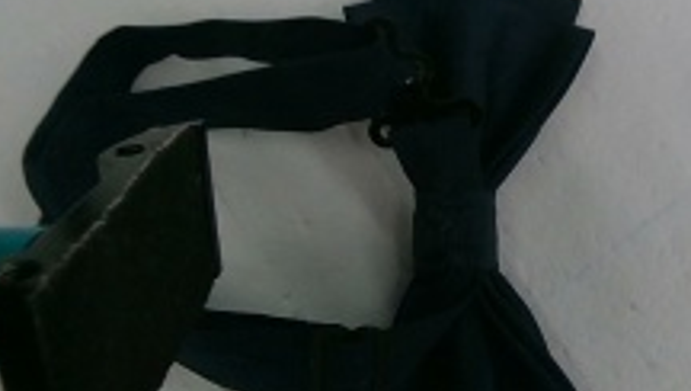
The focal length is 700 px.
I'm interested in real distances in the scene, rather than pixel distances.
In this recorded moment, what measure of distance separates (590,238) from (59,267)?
11.3cm

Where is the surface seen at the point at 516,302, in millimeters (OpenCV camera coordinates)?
(34, 21, 136)

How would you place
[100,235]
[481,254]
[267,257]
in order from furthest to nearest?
1. [267,257]
2. [481,254]
3. [100,235]

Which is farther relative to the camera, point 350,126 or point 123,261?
point 350,126

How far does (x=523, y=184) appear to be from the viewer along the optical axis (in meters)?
0.150

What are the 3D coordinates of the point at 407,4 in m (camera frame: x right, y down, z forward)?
(0.014, -0.041, 0.148)

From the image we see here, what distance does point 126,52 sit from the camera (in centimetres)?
14.1

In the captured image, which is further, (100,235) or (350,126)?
(350,126)

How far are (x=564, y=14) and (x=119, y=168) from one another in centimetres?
10.3

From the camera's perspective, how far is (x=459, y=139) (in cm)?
13.3

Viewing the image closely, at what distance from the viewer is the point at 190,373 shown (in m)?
0.152

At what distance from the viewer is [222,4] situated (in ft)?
0.519

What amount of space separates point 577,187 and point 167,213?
0.094m

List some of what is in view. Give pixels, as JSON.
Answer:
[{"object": "navy bow tie", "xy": [471, 225]}]

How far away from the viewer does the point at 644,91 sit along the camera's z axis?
149 mm

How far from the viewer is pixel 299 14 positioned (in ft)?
0.514

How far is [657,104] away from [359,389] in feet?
0.293

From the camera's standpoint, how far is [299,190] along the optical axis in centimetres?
15.3
